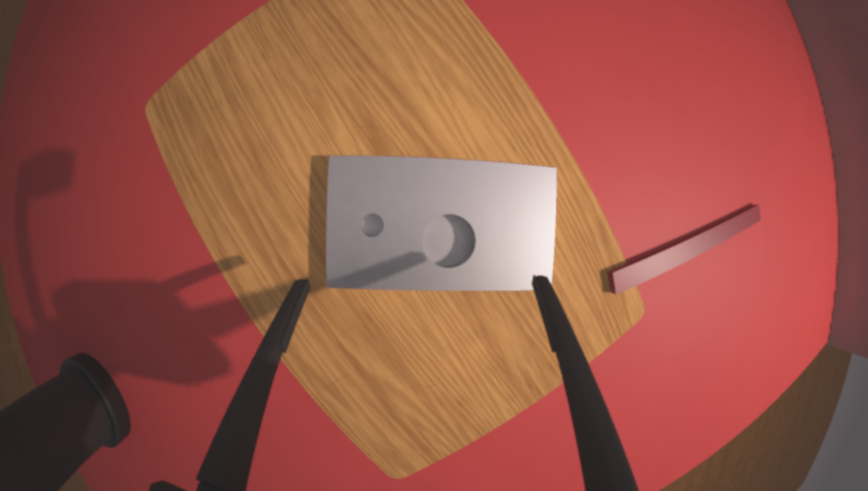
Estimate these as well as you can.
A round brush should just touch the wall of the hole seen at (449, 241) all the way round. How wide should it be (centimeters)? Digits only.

3

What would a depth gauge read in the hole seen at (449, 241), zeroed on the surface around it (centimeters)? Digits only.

1

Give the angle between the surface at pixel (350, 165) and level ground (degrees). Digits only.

0

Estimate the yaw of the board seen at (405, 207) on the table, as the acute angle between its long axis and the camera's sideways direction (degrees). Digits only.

2

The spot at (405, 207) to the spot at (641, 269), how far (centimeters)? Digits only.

16

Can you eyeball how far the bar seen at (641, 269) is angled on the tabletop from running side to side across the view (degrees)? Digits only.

16

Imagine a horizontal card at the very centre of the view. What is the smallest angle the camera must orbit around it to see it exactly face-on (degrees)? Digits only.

7

